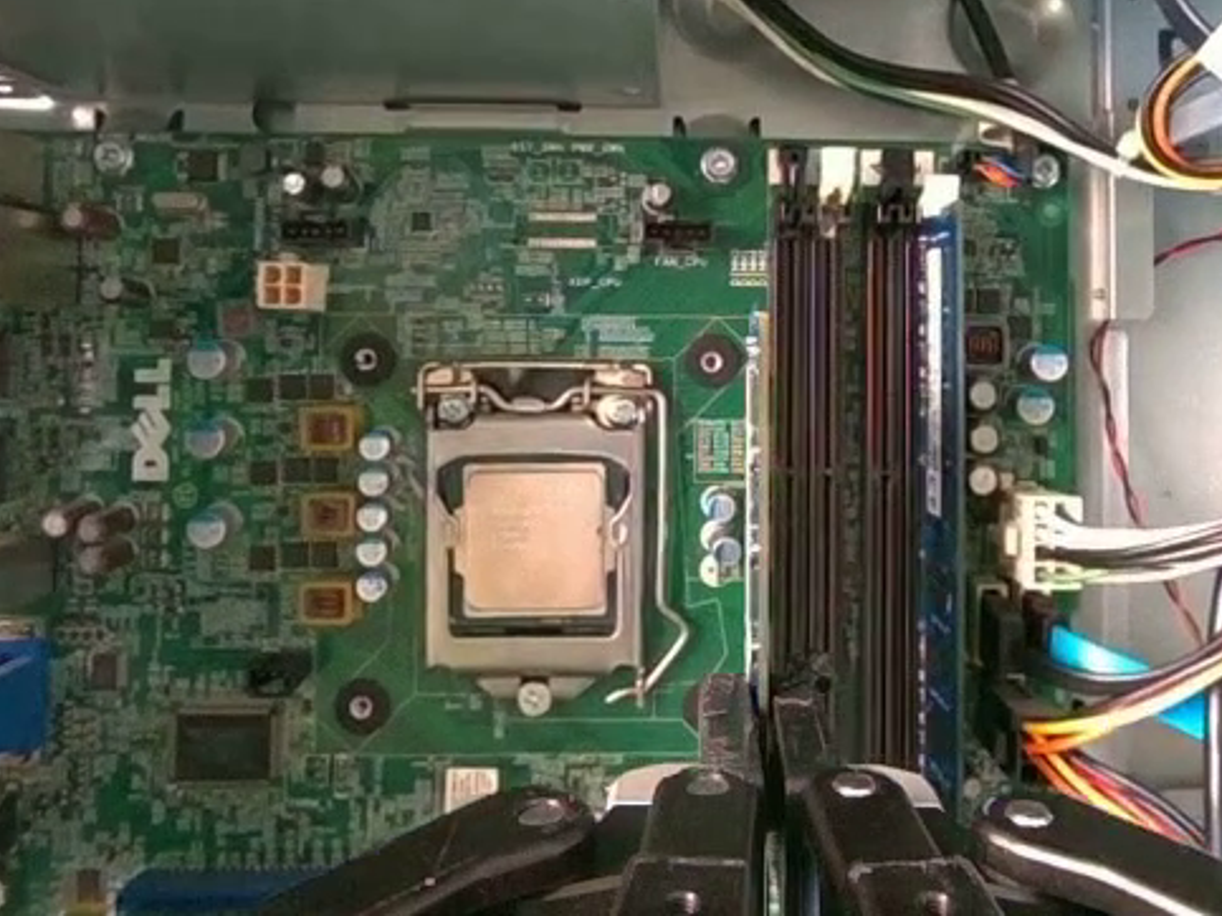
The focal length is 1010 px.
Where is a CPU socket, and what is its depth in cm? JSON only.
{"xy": [537, 446], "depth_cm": 21.5}
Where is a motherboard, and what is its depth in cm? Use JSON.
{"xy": [413, 454], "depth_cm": 21.7}
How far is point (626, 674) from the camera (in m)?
0.218
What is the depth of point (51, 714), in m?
0.214
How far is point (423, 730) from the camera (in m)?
0.217
